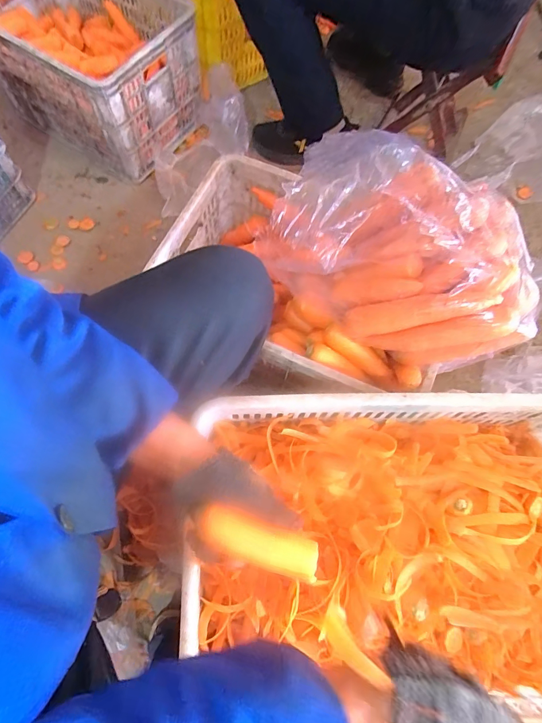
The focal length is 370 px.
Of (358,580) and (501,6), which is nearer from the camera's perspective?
(358,580)

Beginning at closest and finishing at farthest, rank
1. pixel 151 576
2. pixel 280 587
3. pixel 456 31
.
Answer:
pixel 280 587
pixel 151 576
pixel 456 31

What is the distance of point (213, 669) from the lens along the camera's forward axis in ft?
0.90

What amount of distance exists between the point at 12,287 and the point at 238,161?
576 mm

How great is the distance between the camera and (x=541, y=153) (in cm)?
114.1

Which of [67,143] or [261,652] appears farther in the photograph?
[67,143]

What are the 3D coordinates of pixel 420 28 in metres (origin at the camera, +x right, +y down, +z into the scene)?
(0.318, -0.710, 0.928)

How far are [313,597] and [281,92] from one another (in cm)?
110.6

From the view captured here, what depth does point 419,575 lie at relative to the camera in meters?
0.53

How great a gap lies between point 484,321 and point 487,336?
2.5 cm

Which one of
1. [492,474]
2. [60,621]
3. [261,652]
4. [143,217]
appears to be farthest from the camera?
[143,217]

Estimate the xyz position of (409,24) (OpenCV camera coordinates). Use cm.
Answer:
(29.6, -72.6, 93.5)

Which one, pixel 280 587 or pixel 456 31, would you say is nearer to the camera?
pixel 280 587

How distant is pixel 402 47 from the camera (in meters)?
1.01

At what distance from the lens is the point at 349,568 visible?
0.52m

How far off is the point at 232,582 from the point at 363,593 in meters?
0.18

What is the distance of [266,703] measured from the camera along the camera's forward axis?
0.25 m

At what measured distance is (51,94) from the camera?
3.271 feet

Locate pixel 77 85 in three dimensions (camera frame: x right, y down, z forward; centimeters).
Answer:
(-45.4, -62.5, 91.0)

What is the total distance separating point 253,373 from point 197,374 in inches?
12.97

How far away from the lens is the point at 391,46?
1.03 metres

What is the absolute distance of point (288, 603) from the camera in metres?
0.46

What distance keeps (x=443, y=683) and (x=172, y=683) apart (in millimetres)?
220
